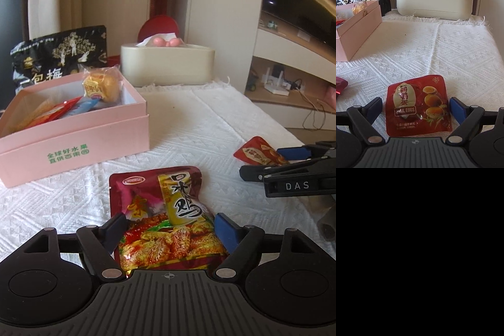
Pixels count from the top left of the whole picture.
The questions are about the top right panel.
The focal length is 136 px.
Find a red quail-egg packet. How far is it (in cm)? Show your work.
Location: (418, 105)
Endpoints: (385, 109), (448, 102)
Size in the image = √((448 − 385)² + (109 − 102)²) = 63 px
Real size ≈ 6.5 cm
Depth = focal length × real size ÷ size in the image = 136 × 6.5 ÷ 63 = 14.0 cm
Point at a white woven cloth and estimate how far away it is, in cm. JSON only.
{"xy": [450, 46], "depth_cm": 26.5}
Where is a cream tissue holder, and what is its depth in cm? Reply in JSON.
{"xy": [434, 1], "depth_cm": 35.5}
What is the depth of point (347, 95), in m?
0.17
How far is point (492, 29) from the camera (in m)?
0.86
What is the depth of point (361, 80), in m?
0.20
